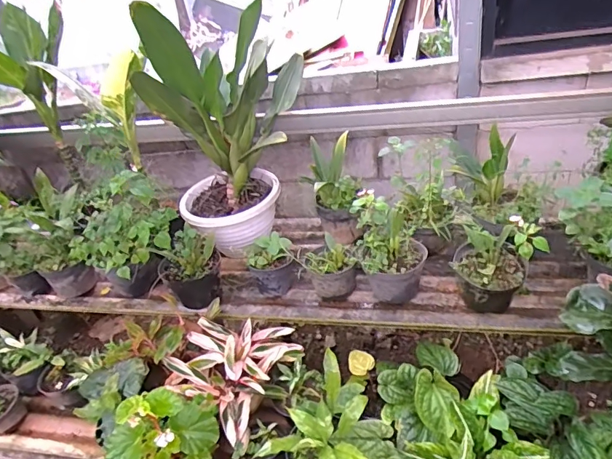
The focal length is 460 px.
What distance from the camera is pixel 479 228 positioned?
50.12 inches

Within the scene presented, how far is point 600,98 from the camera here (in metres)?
1.207

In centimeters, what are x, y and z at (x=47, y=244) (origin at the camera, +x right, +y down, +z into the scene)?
(-80.9, 4.7, 143.8)

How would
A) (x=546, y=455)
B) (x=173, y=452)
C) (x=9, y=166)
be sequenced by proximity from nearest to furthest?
(x=546, y=455) → (x=173, y=452) → (x=9, y=166)

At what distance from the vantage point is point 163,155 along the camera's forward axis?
2.015 meters

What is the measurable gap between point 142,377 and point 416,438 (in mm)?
735

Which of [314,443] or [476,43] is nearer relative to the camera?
[314,443]

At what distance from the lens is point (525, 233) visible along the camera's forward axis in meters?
1.093

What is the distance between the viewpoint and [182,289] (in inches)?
53.70

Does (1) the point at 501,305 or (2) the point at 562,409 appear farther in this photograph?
(1) the point at 501,305

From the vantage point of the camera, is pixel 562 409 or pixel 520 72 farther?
pixel 520 72

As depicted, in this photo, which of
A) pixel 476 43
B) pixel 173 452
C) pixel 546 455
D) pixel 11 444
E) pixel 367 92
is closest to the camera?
pixel 546 455

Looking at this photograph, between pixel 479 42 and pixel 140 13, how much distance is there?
3.892 ft

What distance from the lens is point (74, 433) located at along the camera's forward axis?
144.6cm

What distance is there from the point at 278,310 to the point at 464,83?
113.2 cm

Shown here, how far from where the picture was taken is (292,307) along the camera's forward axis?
1359 mm

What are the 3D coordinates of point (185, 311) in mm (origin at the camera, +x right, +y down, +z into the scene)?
(-360, 245, 1367)

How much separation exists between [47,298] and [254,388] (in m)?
0.817

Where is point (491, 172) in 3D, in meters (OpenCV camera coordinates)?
(0.529, -0.164, 1.291)

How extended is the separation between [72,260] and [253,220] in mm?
582

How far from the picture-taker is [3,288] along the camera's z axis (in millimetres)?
1592

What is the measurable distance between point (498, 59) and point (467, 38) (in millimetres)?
137

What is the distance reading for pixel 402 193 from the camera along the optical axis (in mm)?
1437
